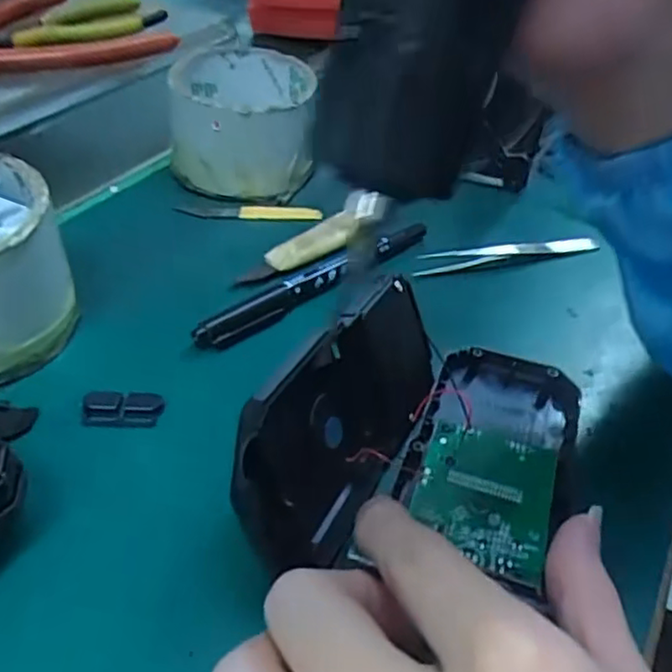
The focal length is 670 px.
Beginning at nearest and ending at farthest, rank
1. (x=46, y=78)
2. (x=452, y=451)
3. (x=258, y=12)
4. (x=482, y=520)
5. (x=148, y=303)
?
(x=482, y=520), (x=452, y=451), (x=148, y=303), (x=46, y=78), (x=258, y=12)

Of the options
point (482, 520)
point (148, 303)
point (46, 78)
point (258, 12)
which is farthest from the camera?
point (258, 12)

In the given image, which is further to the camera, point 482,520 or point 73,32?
point 73,32

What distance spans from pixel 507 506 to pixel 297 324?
0.120 metres

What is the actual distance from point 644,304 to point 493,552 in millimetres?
91

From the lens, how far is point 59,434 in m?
0.248

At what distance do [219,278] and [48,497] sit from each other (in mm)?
128

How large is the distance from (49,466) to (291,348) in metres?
0.104

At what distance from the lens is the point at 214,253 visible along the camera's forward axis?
333 mm

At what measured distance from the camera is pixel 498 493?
0.737ft

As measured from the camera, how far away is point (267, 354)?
287 mm

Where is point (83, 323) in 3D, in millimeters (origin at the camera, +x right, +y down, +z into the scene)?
(-108, -6, 287)

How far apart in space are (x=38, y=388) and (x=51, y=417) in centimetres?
1.6

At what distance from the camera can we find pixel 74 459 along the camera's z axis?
242mm

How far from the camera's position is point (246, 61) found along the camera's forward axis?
1.289ft

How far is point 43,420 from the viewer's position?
252 millimetres

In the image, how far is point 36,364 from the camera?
0.266 metres

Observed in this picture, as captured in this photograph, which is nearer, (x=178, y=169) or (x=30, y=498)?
(x=30, y=498)

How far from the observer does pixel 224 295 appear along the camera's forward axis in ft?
1.021

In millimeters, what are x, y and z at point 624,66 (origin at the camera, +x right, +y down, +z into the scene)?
(65, -60, 150)

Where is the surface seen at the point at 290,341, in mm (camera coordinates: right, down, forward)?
(-20, 2, 289)

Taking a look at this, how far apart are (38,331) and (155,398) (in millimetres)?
54

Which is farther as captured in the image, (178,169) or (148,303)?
(178,169)
